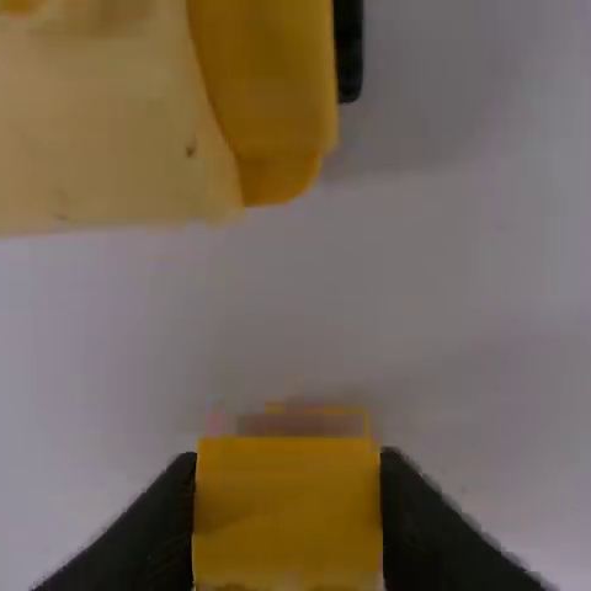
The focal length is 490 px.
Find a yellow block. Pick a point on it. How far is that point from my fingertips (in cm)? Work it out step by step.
Where the fingertips would meet: pixel (289, 478), depth ≈ 9.5 cm
Yellow block: pixel (287, 528), depth ≈ 7.9 cm
Forward = object depth − fingertip depth = 7.9 − 9.5 = -1.6 cm
Right of the fingertips ≈ 0.0 cm
Down from the fingertips ≈ 0.3 cm
Distance = √(forward² + right² + down²) = √((-1.6)² + 0.0² + 0.3²) = 1.6 cm
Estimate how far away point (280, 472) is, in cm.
8.1
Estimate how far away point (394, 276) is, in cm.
8.1
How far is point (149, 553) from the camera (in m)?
0.060
